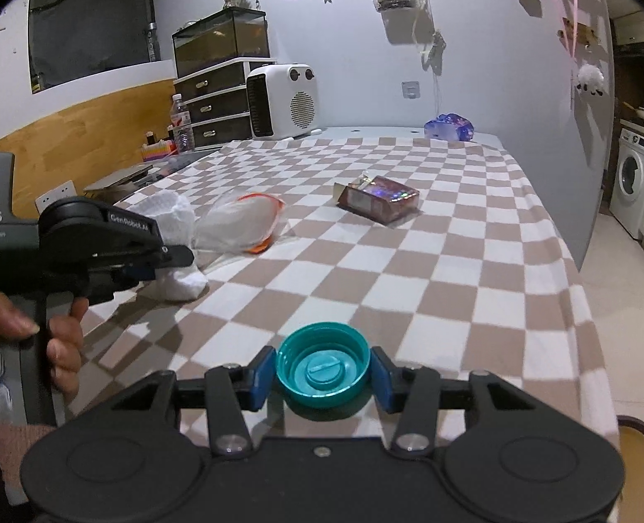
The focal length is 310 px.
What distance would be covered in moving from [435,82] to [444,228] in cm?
74.7

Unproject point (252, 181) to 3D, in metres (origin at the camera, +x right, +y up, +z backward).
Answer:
(-0.119, 0.138, -0.509)

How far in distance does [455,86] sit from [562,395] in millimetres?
922

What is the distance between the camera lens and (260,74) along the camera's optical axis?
684 mm

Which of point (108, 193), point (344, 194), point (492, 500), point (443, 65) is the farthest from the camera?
point (108, 193)

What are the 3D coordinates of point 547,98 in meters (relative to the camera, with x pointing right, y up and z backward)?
(0.655, 0.491, -0.632)

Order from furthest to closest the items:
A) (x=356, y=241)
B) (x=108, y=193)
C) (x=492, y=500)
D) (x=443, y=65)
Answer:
(x=108, y=193) → (x=443, y=65) → (x=356, y=241) → (x=492, y=500)

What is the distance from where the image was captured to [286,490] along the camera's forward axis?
4.1 cm

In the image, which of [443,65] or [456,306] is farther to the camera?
[443,65]

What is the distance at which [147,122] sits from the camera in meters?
1.07

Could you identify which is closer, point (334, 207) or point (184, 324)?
point (184, 324)

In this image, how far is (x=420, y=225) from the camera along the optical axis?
0.30 meters

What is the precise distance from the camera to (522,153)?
2.502ft

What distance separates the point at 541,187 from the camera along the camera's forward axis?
782 millimetres

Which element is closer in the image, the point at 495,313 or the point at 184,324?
the point at 495,313

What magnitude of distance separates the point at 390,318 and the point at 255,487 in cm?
16.0

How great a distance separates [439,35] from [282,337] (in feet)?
3.13

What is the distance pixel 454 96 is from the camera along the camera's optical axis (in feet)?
2.56

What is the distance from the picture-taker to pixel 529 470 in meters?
0.04

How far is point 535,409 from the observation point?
0.06 metres

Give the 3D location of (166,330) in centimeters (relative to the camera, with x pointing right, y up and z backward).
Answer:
(-11.6, -5.0, -20.5)

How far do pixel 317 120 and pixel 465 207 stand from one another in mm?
695

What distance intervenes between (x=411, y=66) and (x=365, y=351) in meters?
0.95
